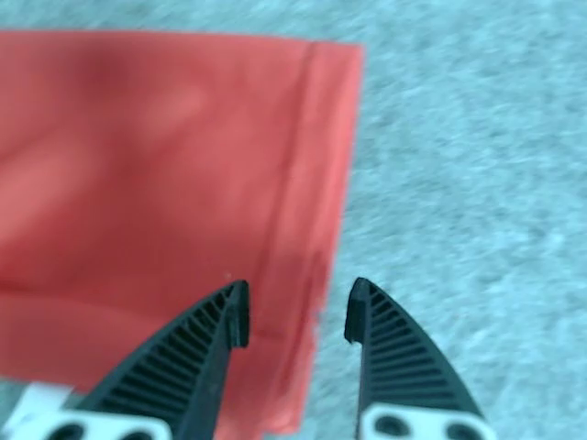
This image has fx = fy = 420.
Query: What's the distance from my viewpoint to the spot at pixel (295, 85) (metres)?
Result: around 0.166 m
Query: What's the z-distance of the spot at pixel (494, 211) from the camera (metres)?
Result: around 0.153 m
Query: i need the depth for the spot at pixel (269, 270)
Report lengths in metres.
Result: around 0.156 m
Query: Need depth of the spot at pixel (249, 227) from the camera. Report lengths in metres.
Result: around 0.160 m
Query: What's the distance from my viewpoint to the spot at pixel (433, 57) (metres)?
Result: around 0.164 m
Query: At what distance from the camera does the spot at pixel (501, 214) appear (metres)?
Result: around 0.152 m
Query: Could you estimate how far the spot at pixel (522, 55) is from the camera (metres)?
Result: around 0.158 m
